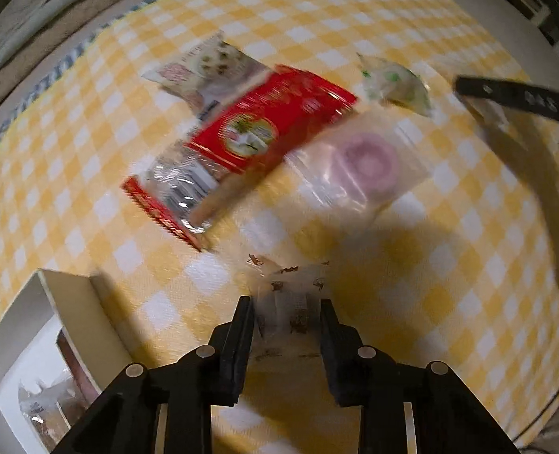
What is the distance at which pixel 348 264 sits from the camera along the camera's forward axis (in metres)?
0.13

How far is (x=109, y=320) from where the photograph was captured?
12.8 centimetres

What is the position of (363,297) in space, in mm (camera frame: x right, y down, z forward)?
(46, 38, 126)

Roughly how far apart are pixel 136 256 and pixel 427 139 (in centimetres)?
20.2

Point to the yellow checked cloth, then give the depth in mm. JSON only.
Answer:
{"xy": [441, 303], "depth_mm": 123}

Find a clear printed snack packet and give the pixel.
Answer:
(289, 295)

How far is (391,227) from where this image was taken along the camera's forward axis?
13.1cm

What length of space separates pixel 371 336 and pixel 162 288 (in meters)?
0.12

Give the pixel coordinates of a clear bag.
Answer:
[366,161]

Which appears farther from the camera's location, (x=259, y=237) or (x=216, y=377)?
(x=259, y=237)

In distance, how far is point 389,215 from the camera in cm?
13.2

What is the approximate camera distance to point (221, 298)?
0.13 m

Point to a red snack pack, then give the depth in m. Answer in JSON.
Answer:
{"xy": [252, 133], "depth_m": 0.126}

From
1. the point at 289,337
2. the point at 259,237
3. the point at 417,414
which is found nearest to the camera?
the point at 417,414

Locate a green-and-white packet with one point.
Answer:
(396, 86)

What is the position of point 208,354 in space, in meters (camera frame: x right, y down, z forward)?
(-0.023, 0.040, 0.069)

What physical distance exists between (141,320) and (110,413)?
3.72 inches

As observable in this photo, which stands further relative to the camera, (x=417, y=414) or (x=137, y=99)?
(x=137, y=99)

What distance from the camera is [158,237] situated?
13.4cm

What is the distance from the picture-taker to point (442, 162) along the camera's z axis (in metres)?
0.14

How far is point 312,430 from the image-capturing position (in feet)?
0.37

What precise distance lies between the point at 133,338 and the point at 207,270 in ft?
0.23

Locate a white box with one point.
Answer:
(70, 303)
